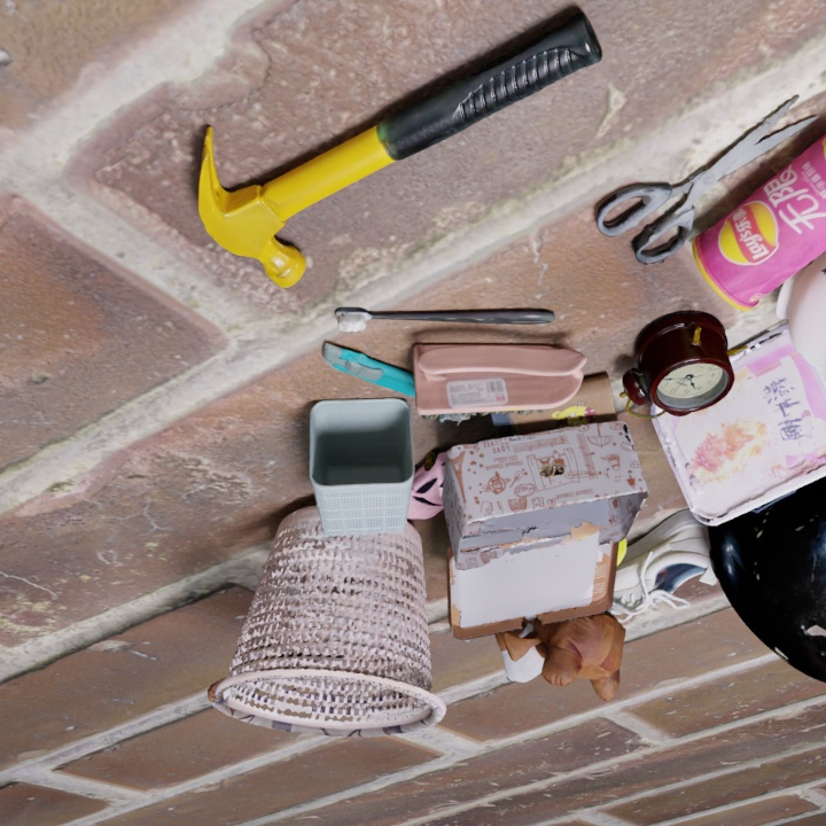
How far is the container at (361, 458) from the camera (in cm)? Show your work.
Edges: (361, 399), (361, 534)
True span across the line of sight ~ 12.4 cm
Apparent span = 534 - 399 = 135 px
Focal length ~ 1050 px
Distance from the camera = focal length * true span / apparent span = 1050 * 12.4 / 135 = 96.4 cm
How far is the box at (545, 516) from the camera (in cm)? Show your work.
Edges: (552, 429), (552, 622)
True span across the line of sight ~ 19.0 cm
Apparent span = 622 - 429 = 193 px
Distance from the camera = focal length * true span / apparent span = 1050 * 19.0 / 193 = 103.4 cm
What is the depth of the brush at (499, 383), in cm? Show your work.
Edges: (413, 379), (582, 379)
True span across the line of sight ~ 14.4 cm
Apparent span = 582 - 413 = 169 px
Distance from the camera = focal length * true span / apparent span = 1050 * 14.4 / 169 = 89.5 cm
